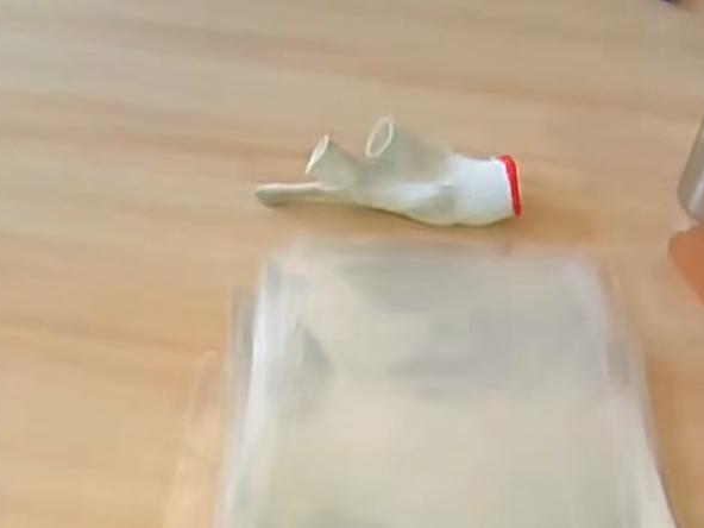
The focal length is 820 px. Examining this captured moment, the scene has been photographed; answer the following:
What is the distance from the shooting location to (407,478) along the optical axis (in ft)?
1.523

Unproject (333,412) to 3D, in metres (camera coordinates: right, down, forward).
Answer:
(-0.011, 0.089, 0.490)

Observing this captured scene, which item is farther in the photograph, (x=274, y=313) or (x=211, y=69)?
(x=211, y=69)

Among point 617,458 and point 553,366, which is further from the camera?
point 553,366

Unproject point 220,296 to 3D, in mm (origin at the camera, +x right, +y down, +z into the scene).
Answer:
(-87, 22, 547)

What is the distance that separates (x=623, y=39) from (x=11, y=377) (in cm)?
70.7

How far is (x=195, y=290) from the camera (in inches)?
21.78

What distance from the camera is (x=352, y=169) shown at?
60.0cm

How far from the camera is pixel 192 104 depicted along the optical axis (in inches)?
32.18

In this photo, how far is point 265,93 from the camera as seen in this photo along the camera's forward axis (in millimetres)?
869

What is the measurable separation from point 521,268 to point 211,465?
264 millimetres

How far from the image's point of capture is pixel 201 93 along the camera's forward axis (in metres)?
0.838

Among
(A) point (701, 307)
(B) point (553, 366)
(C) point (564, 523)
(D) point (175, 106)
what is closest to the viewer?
(C) point (564, 523)

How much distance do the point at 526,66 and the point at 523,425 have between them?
0.546 meters

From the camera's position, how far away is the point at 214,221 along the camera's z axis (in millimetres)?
616

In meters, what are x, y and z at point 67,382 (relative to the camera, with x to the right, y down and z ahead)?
(-0.168, 0.070, 0.489)

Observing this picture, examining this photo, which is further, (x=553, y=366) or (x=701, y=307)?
(x=701, y=307)

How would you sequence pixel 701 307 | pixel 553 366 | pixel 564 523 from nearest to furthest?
1. pixel 564 523
2. pixel 553 366
3. pixel 701 307

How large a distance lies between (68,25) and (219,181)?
0.993 ft

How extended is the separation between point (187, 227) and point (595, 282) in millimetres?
299

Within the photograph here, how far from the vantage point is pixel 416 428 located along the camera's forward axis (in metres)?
0.488

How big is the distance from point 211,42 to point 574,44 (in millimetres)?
402

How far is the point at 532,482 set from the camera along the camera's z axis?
461 mm
